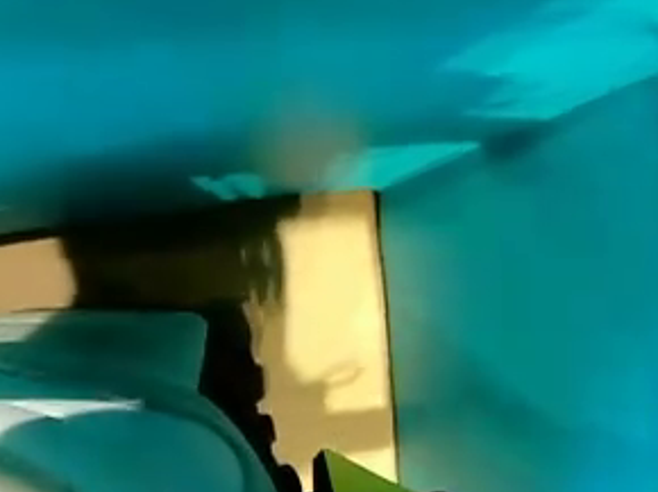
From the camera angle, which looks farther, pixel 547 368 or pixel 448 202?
pixel 448 202

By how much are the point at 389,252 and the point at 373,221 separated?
0.013 meters

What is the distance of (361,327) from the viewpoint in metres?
0.158

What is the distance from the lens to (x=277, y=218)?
0.152m

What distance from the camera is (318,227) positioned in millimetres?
155

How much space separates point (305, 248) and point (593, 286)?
0.097 m

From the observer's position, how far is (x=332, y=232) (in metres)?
0.156

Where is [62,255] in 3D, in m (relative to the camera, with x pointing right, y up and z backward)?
(-0.083, -0.002, -0.134)

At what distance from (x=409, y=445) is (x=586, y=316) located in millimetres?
94

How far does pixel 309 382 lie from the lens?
0.501 feet

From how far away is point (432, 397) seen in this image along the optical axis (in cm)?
13.3

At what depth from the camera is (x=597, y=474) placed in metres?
0.069

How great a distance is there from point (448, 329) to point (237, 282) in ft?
0.217

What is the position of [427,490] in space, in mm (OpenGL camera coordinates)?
(33, -78, -138)

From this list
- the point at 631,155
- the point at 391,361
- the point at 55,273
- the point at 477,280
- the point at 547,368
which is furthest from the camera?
the point at 391,361

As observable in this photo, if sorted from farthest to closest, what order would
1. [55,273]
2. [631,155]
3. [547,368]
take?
1. [55,273]
2. [547,368]
3. [631,155]

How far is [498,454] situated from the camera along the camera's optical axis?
101 millimetres

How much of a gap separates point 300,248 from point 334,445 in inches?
2.68

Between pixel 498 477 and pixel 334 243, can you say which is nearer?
pixel 498 477

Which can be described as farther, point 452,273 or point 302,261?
point 302,261

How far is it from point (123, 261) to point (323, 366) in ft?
0.238

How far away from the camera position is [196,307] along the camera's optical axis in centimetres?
14.4

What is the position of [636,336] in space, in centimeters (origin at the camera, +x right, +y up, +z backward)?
(4.8, -1.3, -6.3)
